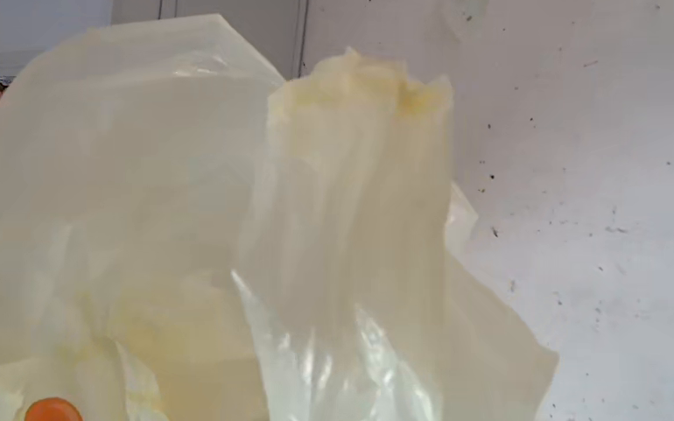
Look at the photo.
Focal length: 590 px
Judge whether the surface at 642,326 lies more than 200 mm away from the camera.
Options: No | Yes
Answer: Yes
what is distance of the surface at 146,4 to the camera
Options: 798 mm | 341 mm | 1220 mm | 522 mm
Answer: 341 mm
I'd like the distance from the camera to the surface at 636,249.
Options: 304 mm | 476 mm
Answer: 304 mm
